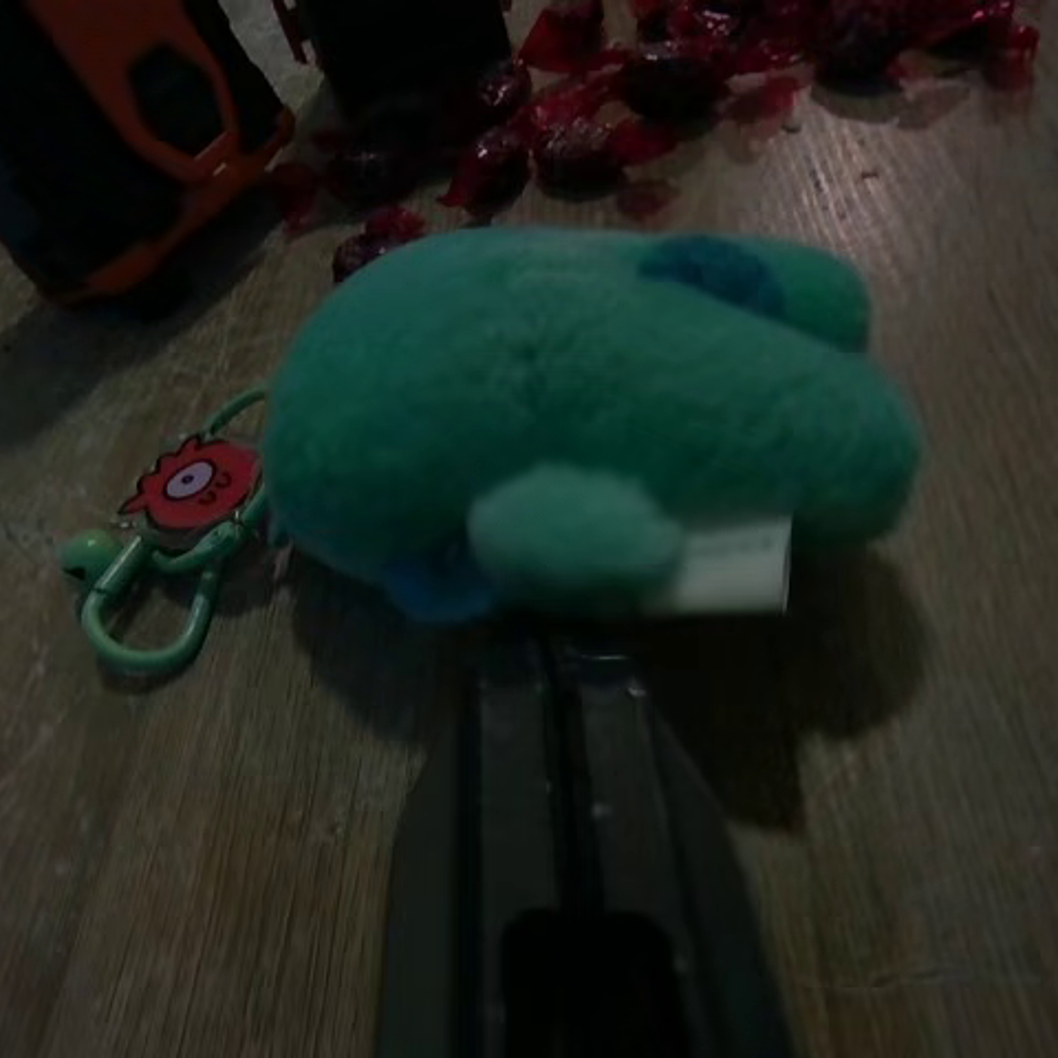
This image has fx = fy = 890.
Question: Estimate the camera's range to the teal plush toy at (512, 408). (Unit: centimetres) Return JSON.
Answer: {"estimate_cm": 11}

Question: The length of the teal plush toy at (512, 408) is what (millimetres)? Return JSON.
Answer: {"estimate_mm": 82}

